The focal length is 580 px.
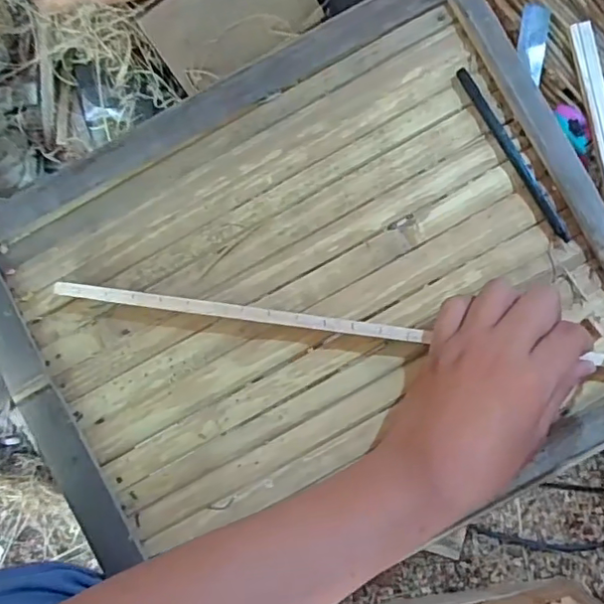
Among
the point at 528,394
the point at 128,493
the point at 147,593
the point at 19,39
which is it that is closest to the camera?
the point at 147,593

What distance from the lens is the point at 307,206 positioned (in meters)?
0.400

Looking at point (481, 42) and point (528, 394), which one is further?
point (481, 42)

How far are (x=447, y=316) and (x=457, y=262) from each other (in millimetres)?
53

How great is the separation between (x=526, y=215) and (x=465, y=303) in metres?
0.091

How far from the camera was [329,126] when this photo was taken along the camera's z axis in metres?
0.411

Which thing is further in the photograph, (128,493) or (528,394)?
(128,493)

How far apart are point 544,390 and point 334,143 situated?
8.49 inches

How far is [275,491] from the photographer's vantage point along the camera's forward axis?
0.371 metres

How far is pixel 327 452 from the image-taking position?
0.373m

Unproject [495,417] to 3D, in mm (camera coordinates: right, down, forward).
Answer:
(104, 62, 301)

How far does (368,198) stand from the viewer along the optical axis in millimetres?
398

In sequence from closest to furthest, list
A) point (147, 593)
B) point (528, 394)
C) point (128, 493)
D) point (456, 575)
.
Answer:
point (147, 593)
point (528, 394)
point (128, 493)
point (456, 575)

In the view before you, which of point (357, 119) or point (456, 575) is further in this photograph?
point (456, 575)

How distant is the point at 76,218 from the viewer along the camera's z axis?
15.96 inches

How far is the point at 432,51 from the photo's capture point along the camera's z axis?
416 millimetres

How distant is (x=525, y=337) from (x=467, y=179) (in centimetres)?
12.9

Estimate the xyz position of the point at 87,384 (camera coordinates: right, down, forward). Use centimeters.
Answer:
(-14.2, 5.6, 39.0)

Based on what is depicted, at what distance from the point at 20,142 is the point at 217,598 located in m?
0.729

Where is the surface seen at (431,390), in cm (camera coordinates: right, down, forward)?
(7.7, 5.3, 33.6)

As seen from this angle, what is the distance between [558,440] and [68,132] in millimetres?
758

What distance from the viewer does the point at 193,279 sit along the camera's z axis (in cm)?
39.5

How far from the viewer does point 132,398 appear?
0.387 m
